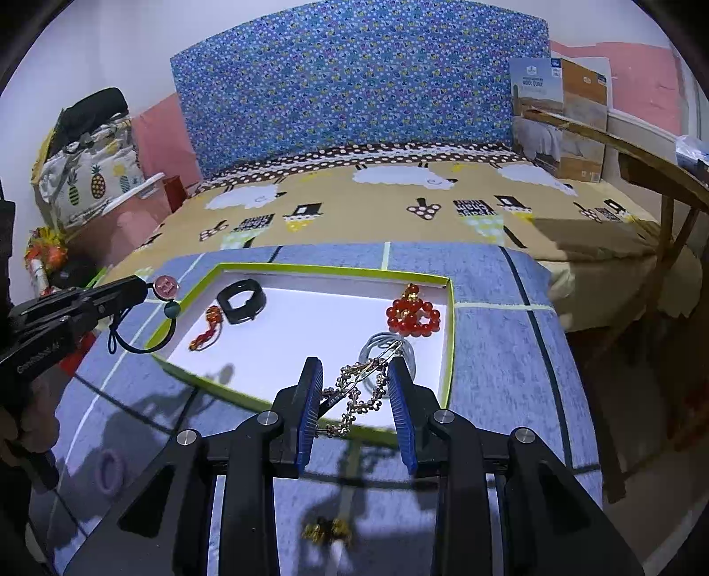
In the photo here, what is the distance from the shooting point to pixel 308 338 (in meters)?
0.250

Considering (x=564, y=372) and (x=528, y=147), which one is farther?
(x=528, y=147)

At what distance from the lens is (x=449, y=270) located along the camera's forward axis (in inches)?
11.65

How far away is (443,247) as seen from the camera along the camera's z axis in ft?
1.097

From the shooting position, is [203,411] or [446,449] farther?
[203,411]

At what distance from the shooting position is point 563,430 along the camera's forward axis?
140 millimetres

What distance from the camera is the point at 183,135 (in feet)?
3.590

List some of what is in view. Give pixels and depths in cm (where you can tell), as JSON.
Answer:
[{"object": "purple ring", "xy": [108, 469]}, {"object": "gold trinket", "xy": [328, 529], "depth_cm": 11.8}, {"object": "pink charm", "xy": [166, 286], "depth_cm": 16.3}, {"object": "red bead bracelet", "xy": [412, 317]}, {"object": "green-rimmed white tray", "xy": [449, 336], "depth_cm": 20.0}, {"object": "silver coil", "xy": [380, 342], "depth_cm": 22.6}]

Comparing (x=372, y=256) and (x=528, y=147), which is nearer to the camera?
(x=372, y=256)

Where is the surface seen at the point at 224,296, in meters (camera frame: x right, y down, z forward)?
(-0.149, -0.001, 0.294)

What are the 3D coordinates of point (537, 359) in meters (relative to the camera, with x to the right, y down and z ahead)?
(0.159, 0.053, 0.192)

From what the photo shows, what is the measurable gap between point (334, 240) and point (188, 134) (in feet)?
4.275

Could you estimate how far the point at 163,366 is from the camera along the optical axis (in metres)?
0.222

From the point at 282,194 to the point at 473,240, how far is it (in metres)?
0.608

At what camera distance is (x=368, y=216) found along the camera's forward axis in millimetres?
600

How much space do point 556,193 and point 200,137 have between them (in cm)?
164.6

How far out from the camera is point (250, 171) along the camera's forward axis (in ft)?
3.741

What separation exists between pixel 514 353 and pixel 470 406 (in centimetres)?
6.7
